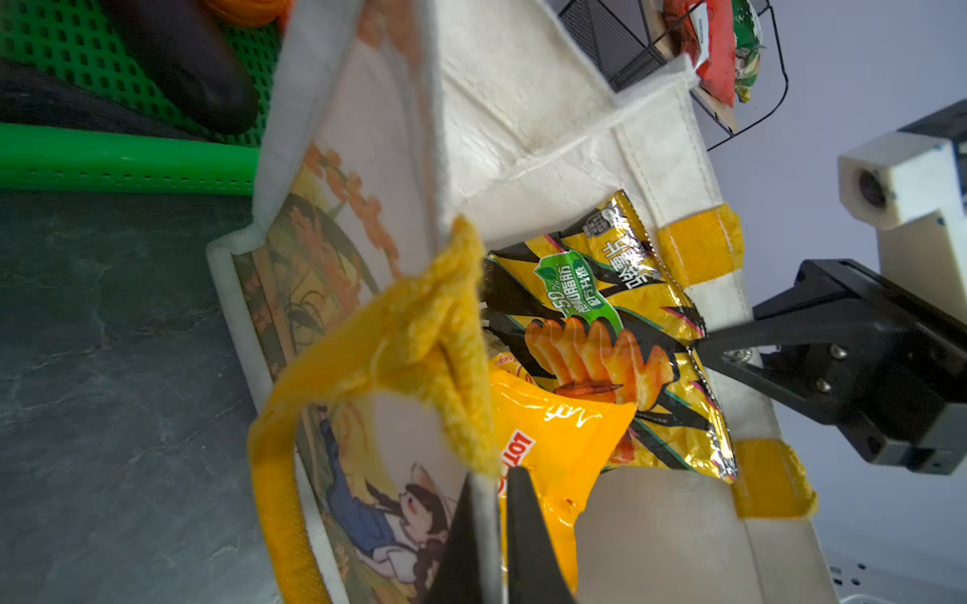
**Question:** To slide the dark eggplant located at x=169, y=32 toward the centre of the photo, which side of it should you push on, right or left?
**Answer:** Left

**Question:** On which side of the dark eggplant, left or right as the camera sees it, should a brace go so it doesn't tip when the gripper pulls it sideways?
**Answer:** Right

